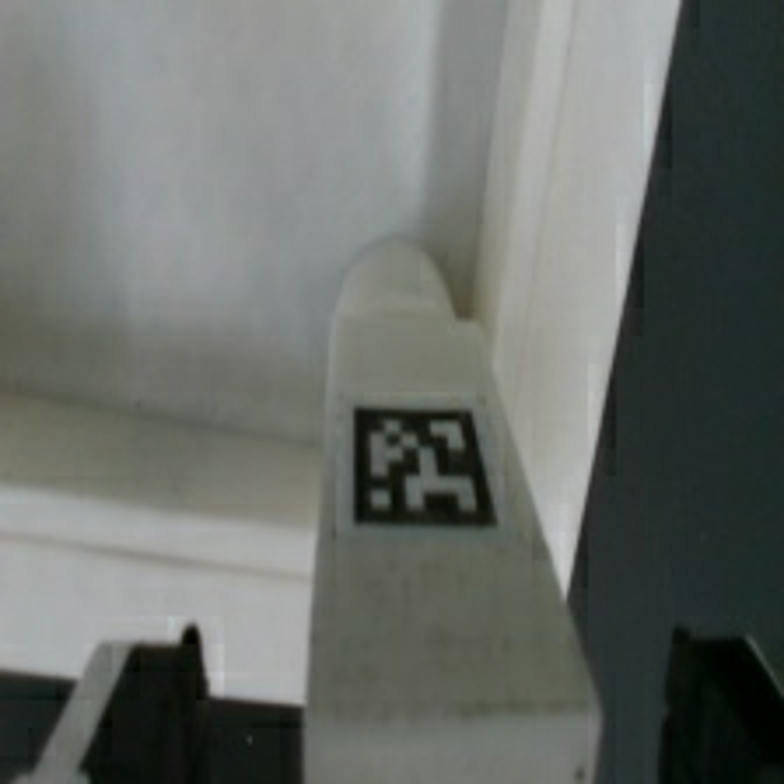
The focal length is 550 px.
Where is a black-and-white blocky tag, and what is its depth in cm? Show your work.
Location: (411, 467)
Opposite edges: (355, 465), (481, 465)
Span in the image = 481 - 355 = 126 px
Physical span ≈ 2.0 cm
Depth = focal length × physical span / span in the image = 550 × 2.0 / 126 = 8.7 cm
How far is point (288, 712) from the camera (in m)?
0.177
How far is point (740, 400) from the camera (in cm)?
16.1
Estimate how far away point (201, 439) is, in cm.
14.4
